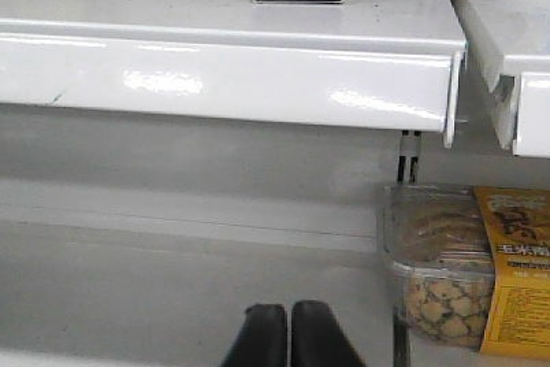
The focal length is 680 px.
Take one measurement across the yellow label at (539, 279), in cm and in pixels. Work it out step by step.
Physical size ≈ 14.9 cm
Edges: (536, 191), (542, 358)
Size in the image = √((542 − 536)² + (358 − 191)²) = 167 px
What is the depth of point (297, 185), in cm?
67.7
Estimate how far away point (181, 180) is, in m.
0.695
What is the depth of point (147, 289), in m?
0.634
